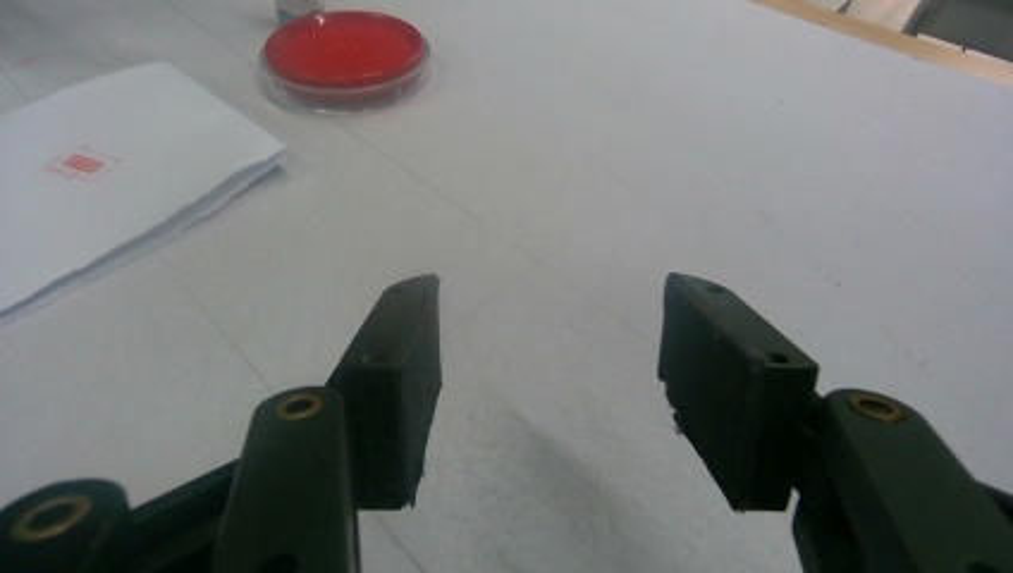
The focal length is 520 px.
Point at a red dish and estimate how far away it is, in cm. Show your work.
Position in the image: (342, 58)
Endpoints: (264, 59), (426, 59)
Size in pixels = 426 - 264 = 162 px
Actual size ≈ 7.4 cm
Distance from the camera = focal length × actual size / size in pixels = 520 × 7.4 / 162 = 23.8 cm
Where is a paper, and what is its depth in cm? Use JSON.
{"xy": [132, 151], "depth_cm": 19.9}
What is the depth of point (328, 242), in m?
0.184
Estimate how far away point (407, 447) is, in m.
0.075
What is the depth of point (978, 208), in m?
0.218
